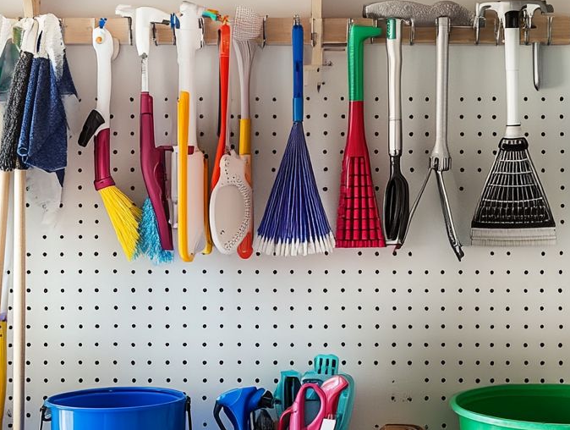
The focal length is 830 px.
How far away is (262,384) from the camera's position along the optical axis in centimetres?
172

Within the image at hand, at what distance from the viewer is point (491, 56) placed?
169 centimetres

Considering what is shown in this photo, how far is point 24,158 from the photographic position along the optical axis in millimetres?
1553

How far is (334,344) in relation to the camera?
1.70m

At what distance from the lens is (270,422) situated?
59.6 inches

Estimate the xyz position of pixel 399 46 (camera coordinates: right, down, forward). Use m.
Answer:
(0.23, -0.33, 1.63)

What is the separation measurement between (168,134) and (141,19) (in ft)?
0.78

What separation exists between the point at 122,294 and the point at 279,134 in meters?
0.46

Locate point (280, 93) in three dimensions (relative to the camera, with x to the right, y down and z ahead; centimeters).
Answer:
(-1, -25, 171)

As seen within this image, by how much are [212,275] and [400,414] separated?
479 mm

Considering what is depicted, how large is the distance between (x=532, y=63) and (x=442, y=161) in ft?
0.96

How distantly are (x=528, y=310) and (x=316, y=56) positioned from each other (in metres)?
0.68

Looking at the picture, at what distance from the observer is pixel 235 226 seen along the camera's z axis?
1.64 m

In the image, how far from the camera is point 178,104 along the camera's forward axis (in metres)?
1.61

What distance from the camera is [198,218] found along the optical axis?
161cm

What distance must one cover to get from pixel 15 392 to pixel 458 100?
105 centimetres

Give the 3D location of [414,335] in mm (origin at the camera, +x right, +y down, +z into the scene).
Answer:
(267, 248, 1697)

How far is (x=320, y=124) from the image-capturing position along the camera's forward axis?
1.71 metres
